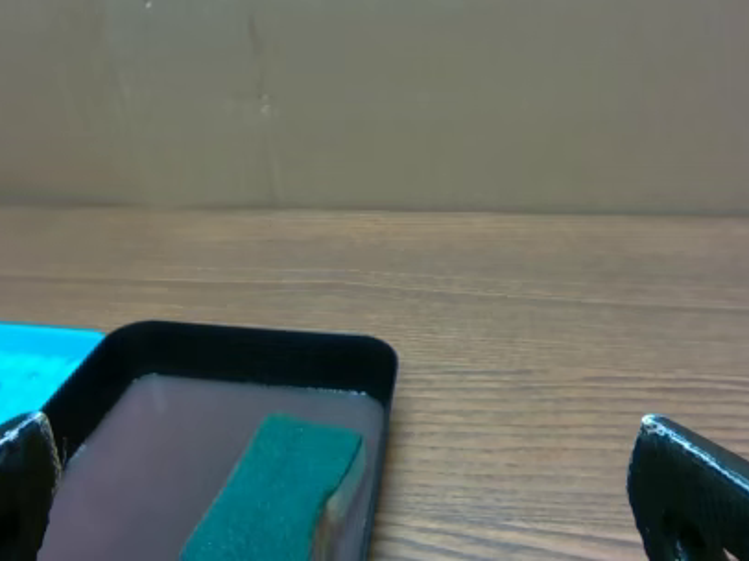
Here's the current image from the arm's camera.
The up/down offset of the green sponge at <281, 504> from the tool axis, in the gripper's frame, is 15.5 cm down.
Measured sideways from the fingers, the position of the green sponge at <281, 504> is 2.7 cm to the left.
